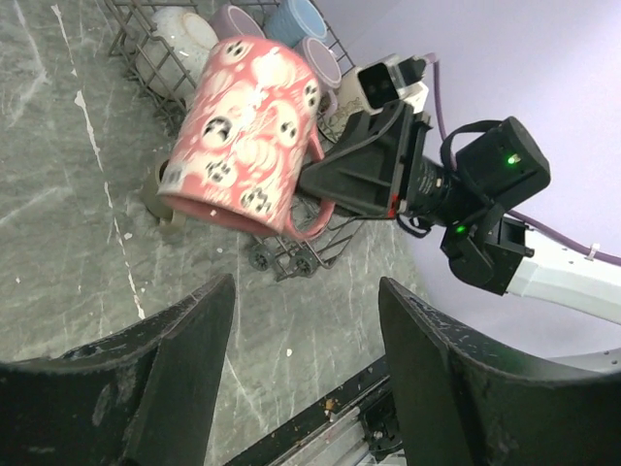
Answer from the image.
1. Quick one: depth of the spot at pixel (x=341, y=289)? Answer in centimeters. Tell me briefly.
It's about 61.6 cm away.
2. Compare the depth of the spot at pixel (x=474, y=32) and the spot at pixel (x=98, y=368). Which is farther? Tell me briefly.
That's the spot at pixel (x=474, y=32).
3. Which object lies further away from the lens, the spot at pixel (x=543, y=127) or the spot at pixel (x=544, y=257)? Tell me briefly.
The more distant is the spot at pixel (x=543, y=127).
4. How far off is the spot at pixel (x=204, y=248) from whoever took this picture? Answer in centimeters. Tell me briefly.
Roughly 46.2 cm.
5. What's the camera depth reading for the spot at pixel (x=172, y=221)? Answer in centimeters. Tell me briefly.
Looks like 40.9 cm.
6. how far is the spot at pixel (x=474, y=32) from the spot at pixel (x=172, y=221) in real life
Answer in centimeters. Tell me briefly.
I get 70.3 cm.
